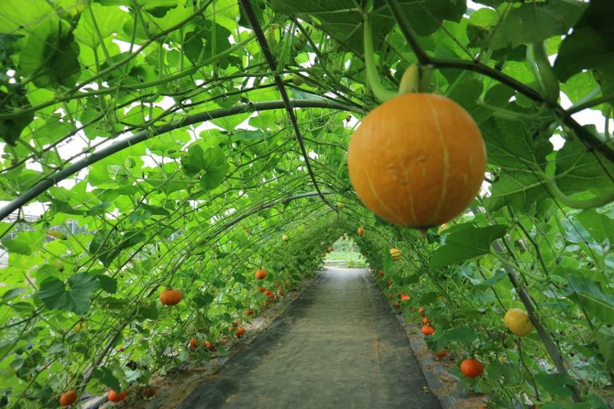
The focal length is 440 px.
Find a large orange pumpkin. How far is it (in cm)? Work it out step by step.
Pixel: (417, 159)
Endpoints: (350, 176), (484, 145)
Span in pixels = sqrt((484 - 350)^2 + (176 - 145)^2) = 138 px
Physical span: about 16.1 cm
Distance = focal length * physical span / span in pixels = 440 * 16.1 / 138 = 51.3 cm
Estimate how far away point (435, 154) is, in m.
0.50
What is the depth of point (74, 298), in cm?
139.3
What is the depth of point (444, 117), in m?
0.51
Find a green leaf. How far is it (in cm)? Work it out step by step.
Pixel: (466, 244)
Endpoints: (430, 261), (506, 226)
Span in pixels = sqrt((506 - 430)^2 + (261 - 226)^2) = 84 px
Physical span: about 19.0 cm
Distance = focal length * physical span / span in pixels = 440 * 19.0 / 84 = 99.5 cm
